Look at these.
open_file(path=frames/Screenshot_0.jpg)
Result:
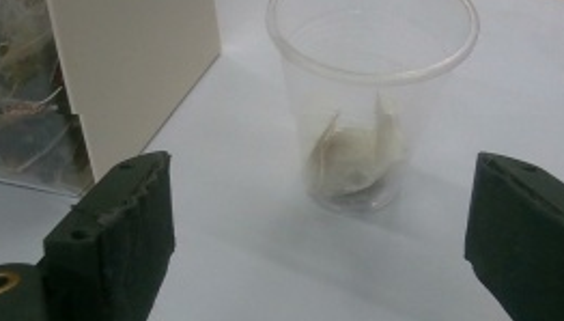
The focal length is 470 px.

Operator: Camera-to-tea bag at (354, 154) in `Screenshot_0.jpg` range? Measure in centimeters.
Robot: ~18.2 cm
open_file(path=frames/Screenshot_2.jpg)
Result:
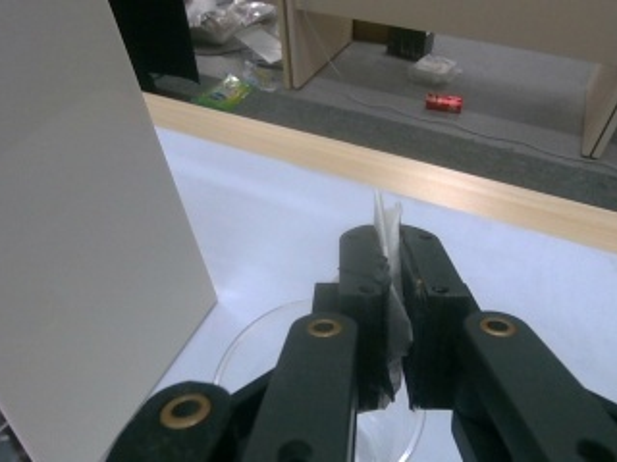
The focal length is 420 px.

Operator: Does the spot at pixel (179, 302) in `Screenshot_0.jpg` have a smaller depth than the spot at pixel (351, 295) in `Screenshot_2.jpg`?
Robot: No
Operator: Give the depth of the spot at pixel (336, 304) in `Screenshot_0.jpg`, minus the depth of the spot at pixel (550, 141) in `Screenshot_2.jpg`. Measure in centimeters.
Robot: -124.8 cm
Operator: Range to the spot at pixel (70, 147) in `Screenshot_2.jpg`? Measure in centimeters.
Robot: ~15.3 cm
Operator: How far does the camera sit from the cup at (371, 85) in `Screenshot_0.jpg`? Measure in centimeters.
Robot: ~14.0 cm
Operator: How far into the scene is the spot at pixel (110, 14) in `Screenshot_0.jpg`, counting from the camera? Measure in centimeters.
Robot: ~18.9 cm
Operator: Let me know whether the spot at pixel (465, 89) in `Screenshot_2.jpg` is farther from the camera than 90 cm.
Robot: Yes
